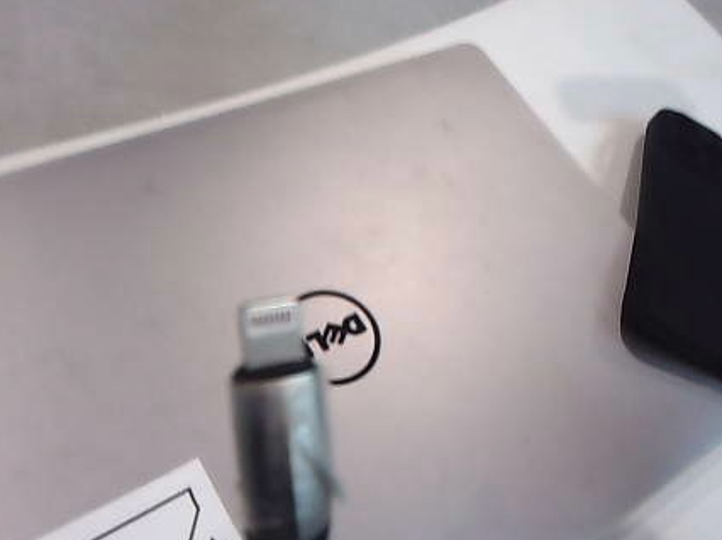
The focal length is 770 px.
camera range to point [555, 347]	314 millimetres
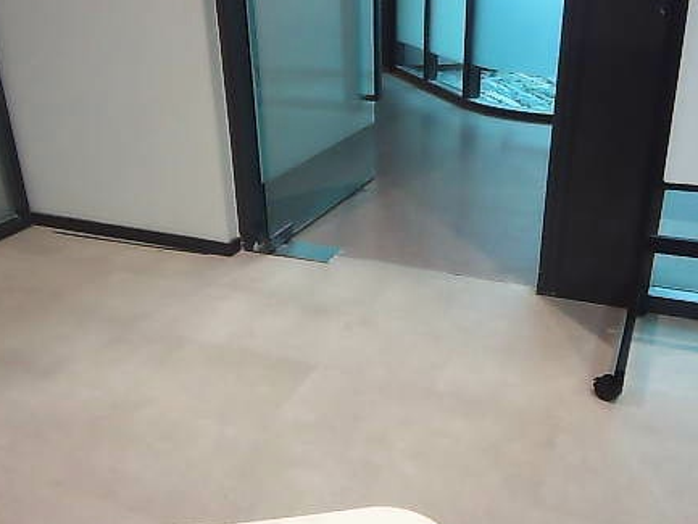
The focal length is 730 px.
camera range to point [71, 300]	2314 millimetres
